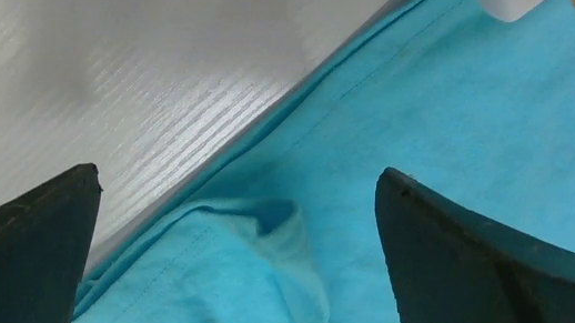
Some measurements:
Query: hmm, the hem pucker at column 275, row 230... left of my hand or right?
(A) right
(B) left
Result: (A)
Query: How far in front of the tool tip does the hem pucker at column 275, row 230 sit along the gripper's pointing direction, ignoring sideways offset?
Result: 1.5cm.
